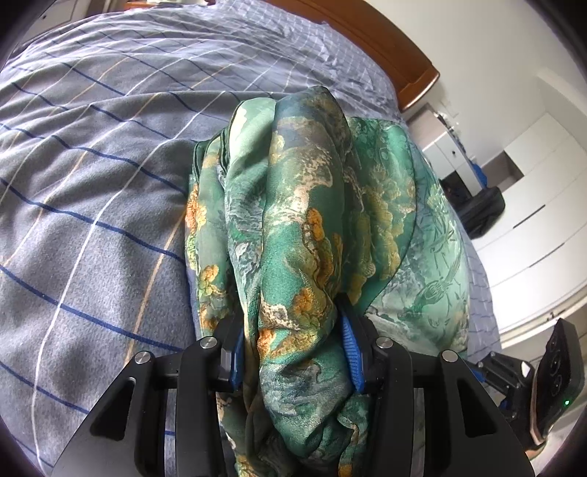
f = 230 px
Is it the spot at x=347, y=349 or the spot at x=451, y=99 that's farther from the camera?
(a) the spot at x=347, y=349
(b) the spot at x=451, y=99
Answer: b
Please compare the spot at x=260, y=88 and the spot at x=217, y=98 and say which is nearer to the camera.
(a) the spot at x=260, y=88
(b) the spot at x=217, y=98
Answer: b
Which of the spot at x=252, y=93 and the spot at x=441, y=77 is at the front, depth-wise?
(a) the spot at x=441, y=77
(b) the spot at x=252, y=93
Answer: b
What depth would a depth sensor at the camera report for the spot at x=421, y=379?
(a) 11cm
(b) 3cm
(c) 6cm
Answer: c
distance the spot at x=421, y=379 and the spot at x=217, y=98
(a) 49cm
(b) 30cm
Answer: b
